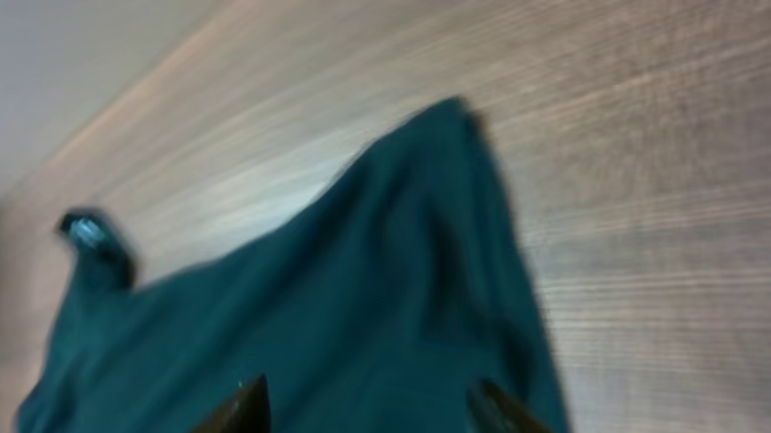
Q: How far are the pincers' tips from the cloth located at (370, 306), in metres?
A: 0.124 metres.
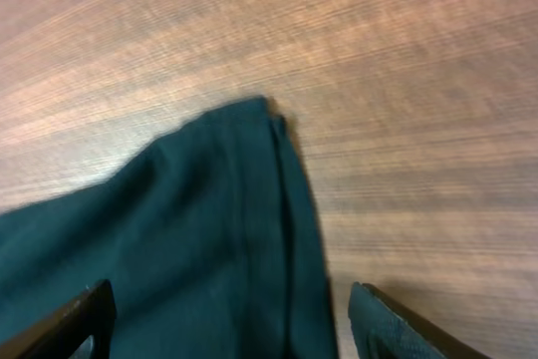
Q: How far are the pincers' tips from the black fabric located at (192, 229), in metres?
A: 0.047 metres.
